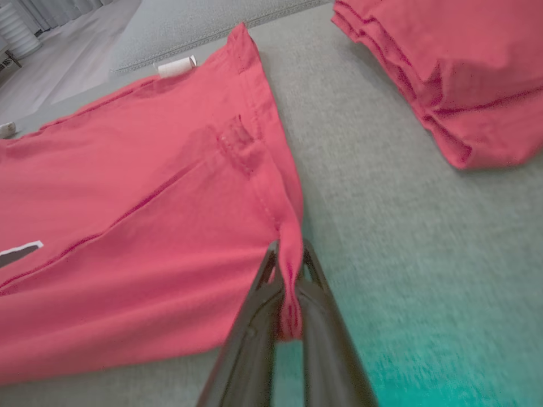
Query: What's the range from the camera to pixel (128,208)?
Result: 5.6 inches
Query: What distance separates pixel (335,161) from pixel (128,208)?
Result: 4.1 inches
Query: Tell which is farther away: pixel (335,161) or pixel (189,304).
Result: pixel (335,161)
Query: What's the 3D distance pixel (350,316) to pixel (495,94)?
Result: 4.3 inches
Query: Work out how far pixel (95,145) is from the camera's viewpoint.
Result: 8.0 inches
